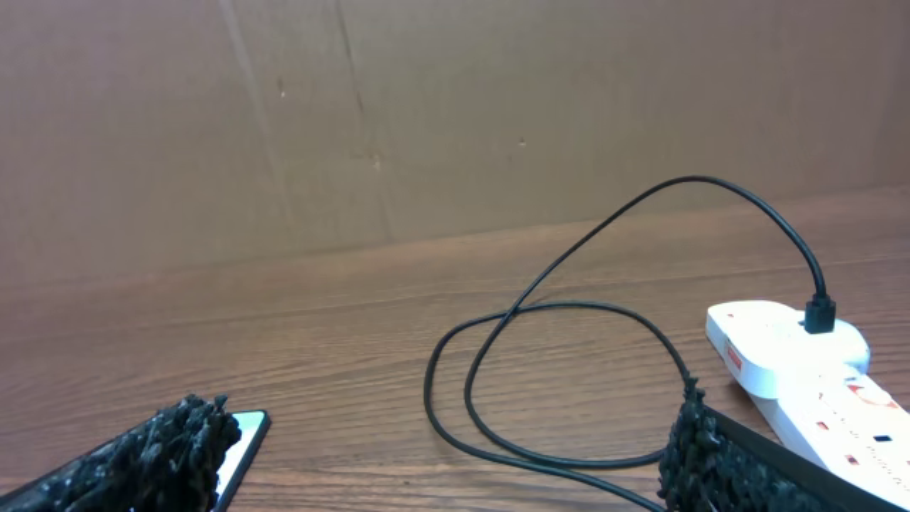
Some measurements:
Measured sideways from the fingers, the position of the phone at <253, 421> is 156 mm to the left.
Moving straight along its axis, the tool tip reaches the level of the phone at <253, 421> after 200 mm.
